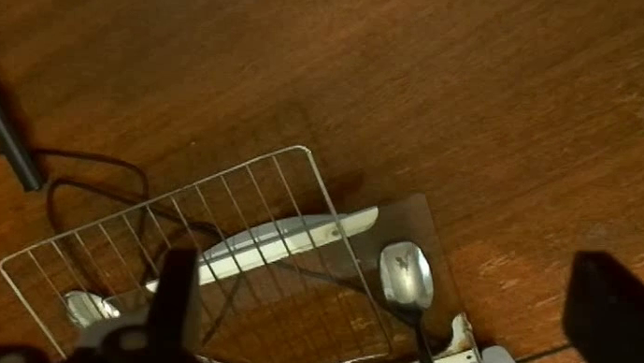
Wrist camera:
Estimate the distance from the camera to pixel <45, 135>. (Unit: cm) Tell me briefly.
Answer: Somewhere near 52.5 cm.
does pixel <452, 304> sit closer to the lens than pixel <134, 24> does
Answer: no
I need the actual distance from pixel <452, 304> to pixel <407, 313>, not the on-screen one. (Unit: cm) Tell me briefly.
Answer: About 5.2 cm, straight-line.
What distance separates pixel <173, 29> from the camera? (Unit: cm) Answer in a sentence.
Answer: Its depth is about 50.2 cm.
